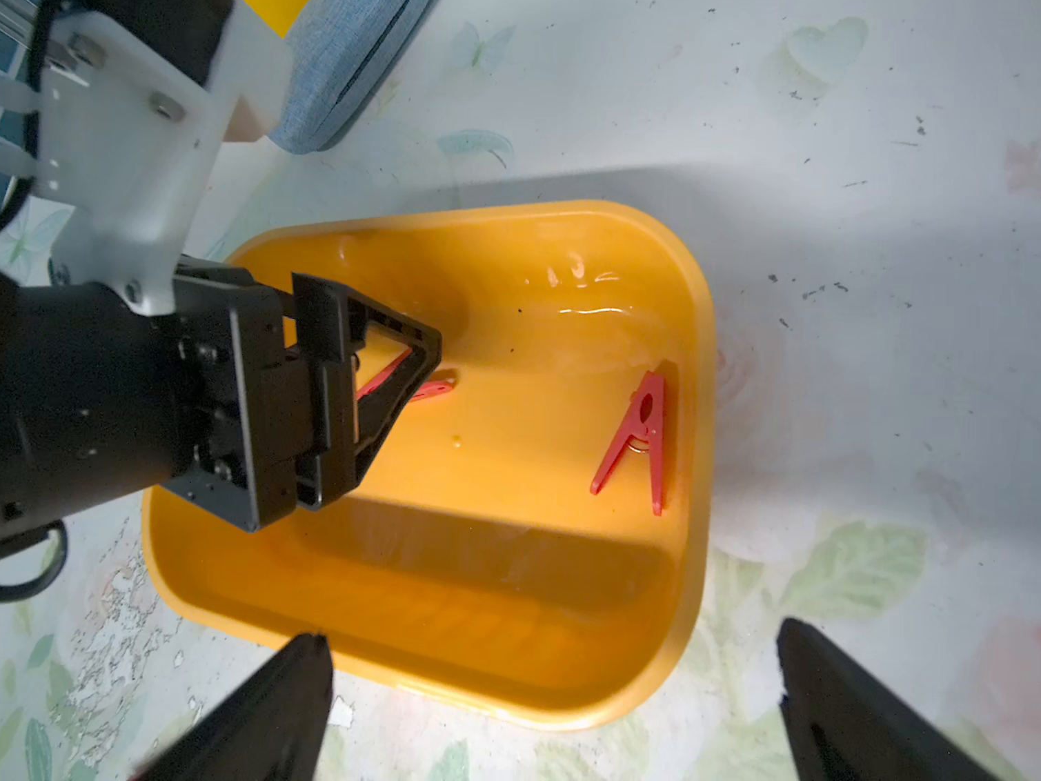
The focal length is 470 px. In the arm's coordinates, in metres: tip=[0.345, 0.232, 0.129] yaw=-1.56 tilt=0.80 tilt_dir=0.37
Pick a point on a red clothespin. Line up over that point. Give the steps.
Red clothespin: pixel (642, 423)
Where the gripper would land: (633, 580)
Error right in the picture ≈ 0.010 m
Error up in the picture ≈ 0.062 m
Picture right, in the arm's axes = (cos(yaw), sin(yaw)) = (cos(-1.56), sin(-1.56)) = (0.011, -1.000)
Picture up, in the arm's axes = (-sin(yaw), cos(yaw)) = (1.000, 0.011)
Move = error right × picture right + error up × picture up = 0.010 × (0.011, -1.000) + 0.062 × (1.000, 0.011) = (0.062, -0.009) m
New position = tip + move = (0.345, 0.232) + (0.062, -0.009) = (0.407, 0.223) m
Distance to move = √(0.062² + (-0.009)²) = 0.063 m
Lined up before moving (within 0.02 m)? 0.063 ≥ 0.02, so no
